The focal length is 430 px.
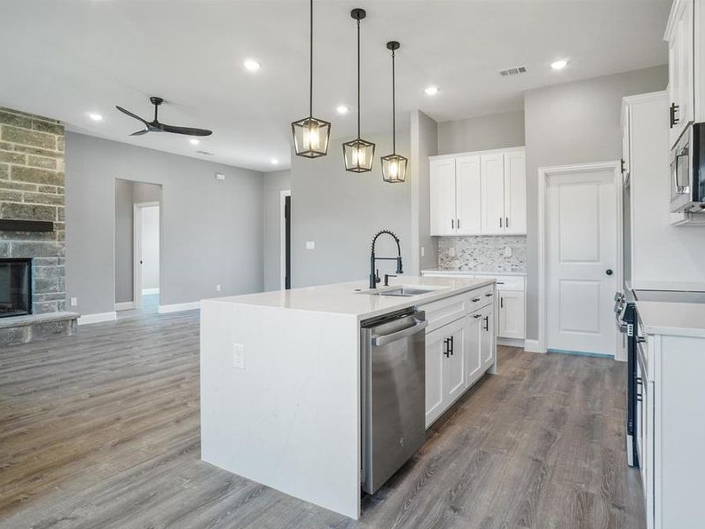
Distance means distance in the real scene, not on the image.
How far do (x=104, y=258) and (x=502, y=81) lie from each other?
633 cm

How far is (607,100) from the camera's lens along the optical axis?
4333mm

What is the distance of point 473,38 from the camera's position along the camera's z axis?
11.8 feet

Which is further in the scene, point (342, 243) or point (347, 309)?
point (342, 243)

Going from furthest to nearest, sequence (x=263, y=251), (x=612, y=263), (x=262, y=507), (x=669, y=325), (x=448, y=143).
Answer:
(x=263, y=251)
(x=448, y=143)
(x=612, y=263)
(x=262, y=507)
(x=669, y=325)

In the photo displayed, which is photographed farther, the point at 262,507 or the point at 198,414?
the point at 198,414

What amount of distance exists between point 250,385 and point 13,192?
5.33 meters

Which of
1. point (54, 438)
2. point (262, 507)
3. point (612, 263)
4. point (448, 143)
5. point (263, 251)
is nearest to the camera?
point (262, 507)

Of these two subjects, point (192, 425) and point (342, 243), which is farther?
point (342, 243)

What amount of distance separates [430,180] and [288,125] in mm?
2198

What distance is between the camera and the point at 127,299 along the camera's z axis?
339 inches

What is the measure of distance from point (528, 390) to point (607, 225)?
215 cm

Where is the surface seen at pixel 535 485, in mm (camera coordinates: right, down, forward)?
(900, 1084, 2059)

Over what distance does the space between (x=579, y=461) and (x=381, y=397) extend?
1236 mm

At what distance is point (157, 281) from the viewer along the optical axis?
36.7 feet

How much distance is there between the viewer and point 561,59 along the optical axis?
3985mm

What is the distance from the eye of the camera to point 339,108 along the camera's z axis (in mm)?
5468

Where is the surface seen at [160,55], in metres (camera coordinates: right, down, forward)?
(-1.75, -1.91, 3.97)

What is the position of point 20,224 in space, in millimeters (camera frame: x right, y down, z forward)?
(-4188, -511, 5566)

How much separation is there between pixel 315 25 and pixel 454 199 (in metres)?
2.86

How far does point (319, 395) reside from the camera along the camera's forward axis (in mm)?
1910

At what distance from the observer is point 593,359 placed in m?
4.31

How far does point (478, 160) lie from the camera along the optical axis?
209 inches
